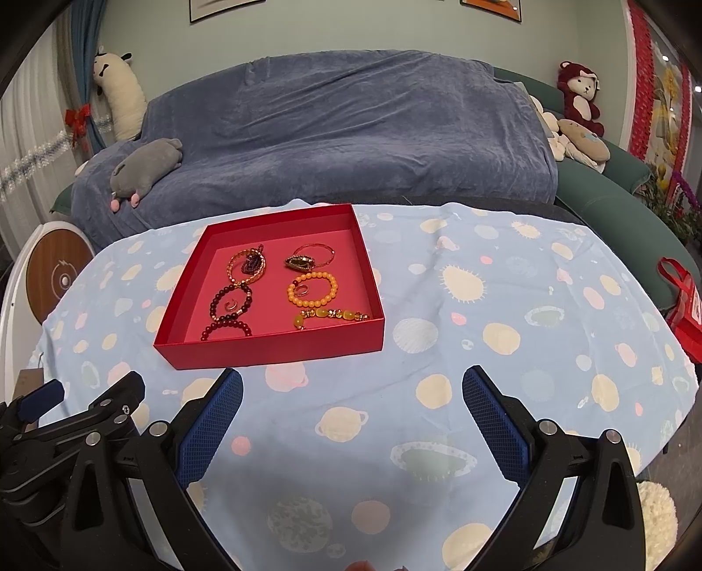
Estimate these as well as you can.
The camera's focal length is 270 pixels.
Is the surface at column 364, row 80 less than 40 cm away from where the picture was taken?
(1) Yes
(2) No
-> 2
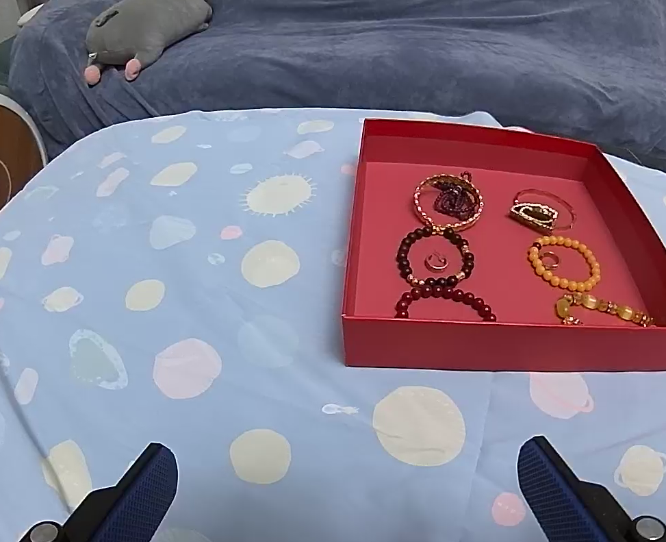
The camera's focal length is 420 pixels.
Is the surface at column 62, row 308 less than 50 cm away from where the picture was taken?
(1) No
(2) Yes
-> 2
